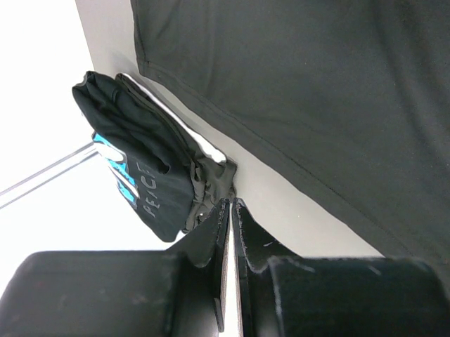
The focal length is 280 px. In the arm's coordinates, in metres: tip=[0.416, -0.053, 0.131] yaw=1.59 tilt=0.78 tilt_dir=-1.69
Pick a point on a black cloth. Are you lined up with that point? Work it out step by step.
Black cloth: at (332, 89)
Spot straight below the gripper: (332, 121)
Error right in the image ~ -0.007 m
Error up in the image ~ 0.024 m
Image right, in the arm's axes = (cos(yaw), sin(yaw)) = (cos(1.59), sin(1.59)) = (-0.019, 1.000)
Image up, in the arm's axes = (-sin(yaw), cos(yaw)) = (-1.000, -0.019)
Move = error right * image right + error up * image up = -0.007 * (-0.019, 1.000) + 0.024 * (-1.000, -0.019) = (-0.024, -0.007) m
New position = tip + move = (0.416, -0.053) + (-0.024, -0.007) = (0.392, -0.060) m
Length of the move = sqrt((-0.024)**2 + (-0.007)**2) = 0.025 m
Lined up (within 0.02 m)? 0.025 >= 0.02, so no
